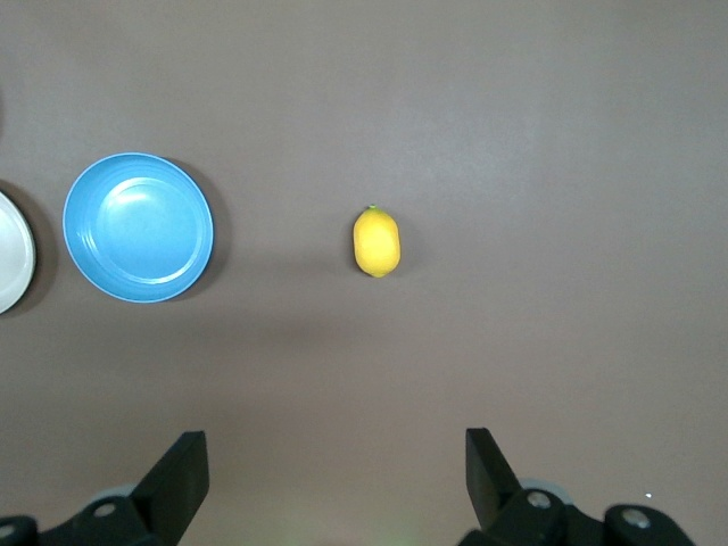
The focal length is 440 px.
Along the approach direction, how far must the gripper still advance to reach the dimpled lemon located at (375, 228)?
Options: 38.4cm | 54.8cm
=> 38.4cm
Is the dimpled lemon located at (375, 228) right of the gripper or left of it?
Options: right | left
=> right
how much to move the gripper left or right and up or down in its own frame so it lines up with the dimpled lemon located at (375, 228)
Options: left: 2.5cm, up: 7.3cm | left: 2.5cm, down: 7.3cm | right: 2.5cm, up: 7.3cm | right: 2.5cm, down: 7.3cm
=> right: 2.5cm, up: 7.3cm
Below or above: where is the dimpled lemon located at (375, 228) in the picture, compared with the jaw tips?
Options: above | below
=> above
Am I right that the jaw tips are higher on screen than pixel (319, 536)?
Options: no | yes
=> yes
